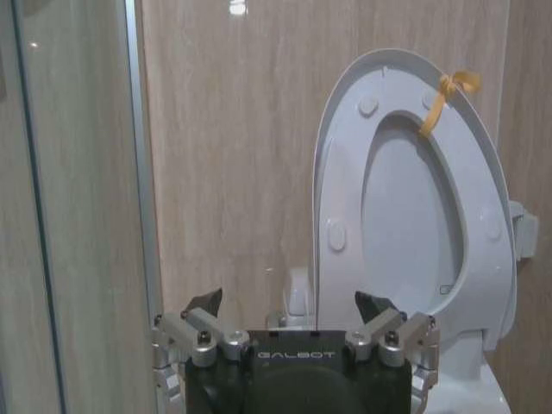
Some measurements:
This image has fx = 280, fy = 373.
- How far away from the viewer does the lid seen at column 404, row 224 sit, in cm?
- Approximately 58.3 centimetres
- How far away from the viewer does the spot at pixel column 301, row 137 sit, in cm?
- Approximately 82.0 centimetres
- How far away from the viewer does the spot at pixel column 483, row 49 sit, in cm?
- Approximately 82.0 centimetres
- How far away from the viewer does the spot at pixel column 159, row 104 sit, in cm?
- Approximately 78.0 centimetres
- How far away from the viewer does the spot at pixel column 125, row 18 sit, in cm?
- Approximately 70.4 centimetres
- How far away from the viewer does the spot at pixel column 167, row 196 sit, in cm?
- Approximately 79.6 centimetres
